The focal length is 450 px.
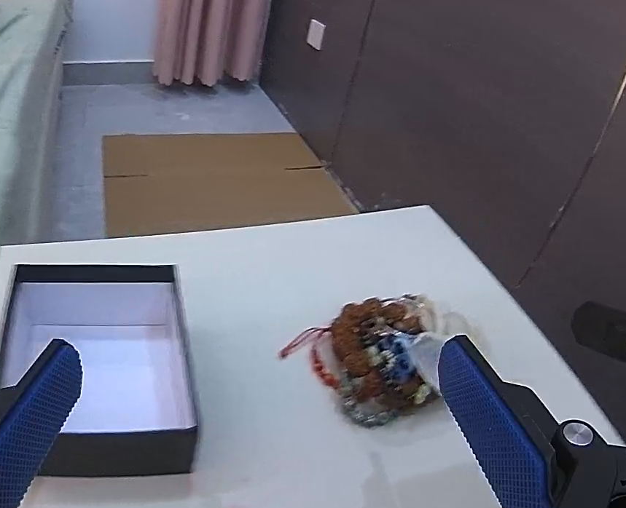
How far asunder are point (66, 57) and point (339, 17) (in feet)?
3.534

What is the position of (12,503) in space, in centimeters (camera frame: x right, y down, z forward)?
(-5.5, 5.0, 6.2)

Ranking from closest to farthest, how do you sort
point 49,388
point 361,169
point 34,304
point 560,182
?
point 49,388 < point 34,304 < point 560,182 < point 361,169

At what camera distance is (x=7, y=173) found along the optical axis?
413 millimetres

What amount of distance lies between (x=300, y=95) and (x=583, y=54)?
1075 mm

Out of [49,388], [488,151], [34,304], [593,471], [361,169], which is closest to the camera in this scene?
[593,471]

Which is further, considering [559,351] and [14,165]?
[559,351]

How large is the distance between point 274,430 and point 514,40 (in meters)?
0.807

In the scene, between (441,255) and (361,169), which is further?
(361,169)

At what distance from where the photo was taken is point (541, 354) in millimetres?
366

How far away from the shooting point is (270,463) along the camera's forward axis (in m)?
0.250

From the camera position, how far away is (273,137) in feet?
4.958

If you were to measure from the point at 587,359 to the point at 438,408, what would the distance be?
542 mm

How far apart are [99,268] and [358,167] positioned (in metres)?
1.082

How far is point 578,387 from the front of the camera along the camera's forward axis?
34.1 centimetres

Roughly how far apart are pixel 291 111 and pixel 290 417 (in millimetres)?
1467

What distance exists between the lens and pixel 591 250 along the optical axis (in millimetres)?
657

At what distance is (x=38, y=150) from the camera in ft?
2.380

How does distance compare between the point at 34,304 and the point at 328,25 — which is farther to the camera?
the point at 328,25

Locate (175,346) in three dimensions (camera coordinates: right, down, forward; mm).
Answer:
(-80, 56, 254)

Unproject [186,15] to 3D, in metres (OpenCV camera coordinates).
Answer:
(-0.442, -0.865, 1.414)

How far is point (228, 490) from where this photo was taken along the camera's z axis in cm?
23.0

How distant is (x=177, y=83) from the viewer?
5.663 ft
